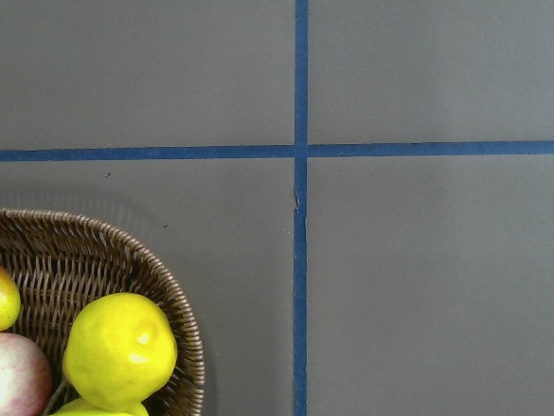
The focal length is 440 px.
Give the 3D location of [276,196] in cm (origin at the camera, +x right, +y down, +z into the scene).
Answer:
(-0.1, -0.9, 34.7)

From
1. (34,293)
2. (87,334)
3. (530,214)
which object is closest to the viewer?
(87,334)

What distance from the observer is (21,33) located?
374mm

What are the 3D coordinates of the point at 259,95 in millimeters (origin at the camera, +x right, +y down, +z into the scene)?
(-14, -91, 352)

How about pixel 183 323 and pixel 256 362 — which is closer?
pixel 183 323

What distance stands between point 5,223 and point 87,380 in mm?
140

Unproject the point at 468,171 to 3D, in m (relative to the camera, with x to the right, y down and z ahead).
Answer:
(0.146, -0.027, 0.335)

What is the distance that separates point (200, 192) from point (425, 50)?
209 millimetres

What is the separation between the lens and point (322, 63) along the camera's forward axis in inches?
13.72

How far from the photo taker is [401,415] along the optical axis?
0.33 metres

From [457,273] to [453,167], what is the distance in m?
0.08

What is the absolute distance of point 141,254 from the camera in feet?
1.01

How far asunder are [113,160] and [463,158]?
27.9 cm

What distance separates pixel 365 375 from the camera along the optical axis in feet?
1.10

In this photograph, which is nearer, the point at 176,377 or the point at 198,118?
the point at 176,377

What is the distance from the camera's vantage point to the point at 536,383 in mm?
325

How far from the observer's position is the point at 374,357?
0.34 meters

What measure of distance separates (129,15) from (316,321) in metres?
0.29

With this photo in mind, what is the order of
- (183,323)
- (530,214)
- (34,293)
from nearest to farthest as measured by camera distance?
(183,323) → (530,214) → (34,293)

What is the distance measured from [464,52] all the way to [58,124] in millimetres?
333

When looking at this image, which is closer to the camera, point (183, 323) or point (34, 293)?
point (183, 323)

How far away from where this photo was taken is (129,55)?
1.195ft

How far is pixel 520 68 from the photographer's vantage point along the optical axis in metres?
0.33
